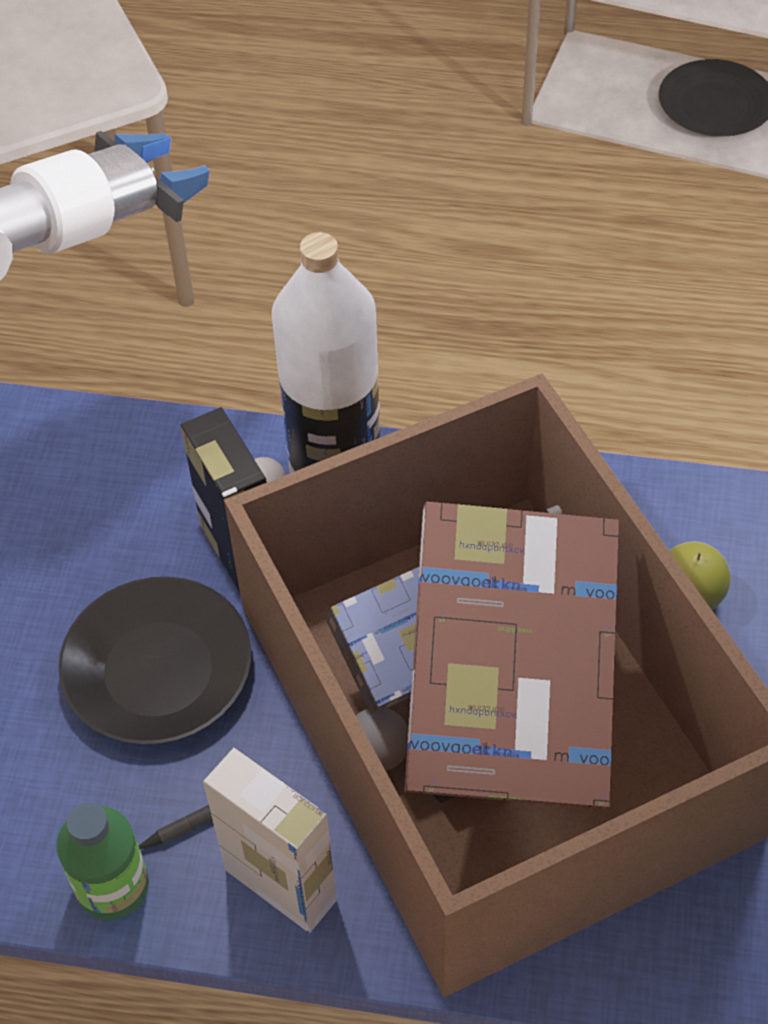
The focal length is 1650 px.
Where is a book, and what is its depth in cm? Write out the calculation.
Pixel: (513, 656)
Edge pixels: (506, 800), (525, 511)
Apparent size = √((525 - 506)² + (800 - 511)²) = 290 px
True size ≈ 23.0 cm
Distance from the camera = focal length · true size / apparent size = 1650 · 23.0 / 290 = 130.9 cm
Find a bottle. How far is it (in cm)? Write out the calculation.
Pixel: (326, 357)
Edge pixels: (276, 356), (376, 344)
Apparent size = √((376 - 276)² + (356 - 344)²) = 101 px
True size ≈ 8.6 cm
Distance from the camera = focal length · true size / apparent size = 1650 · 8.6 / 101 = 140.5 cm
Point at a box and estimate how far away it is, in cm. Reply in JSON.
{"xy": [272, 839], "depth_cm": 120.5}
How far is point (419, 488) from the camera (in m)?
1.46
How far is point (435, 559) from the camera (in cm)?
129.9
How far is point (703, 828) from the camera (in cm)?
126.2
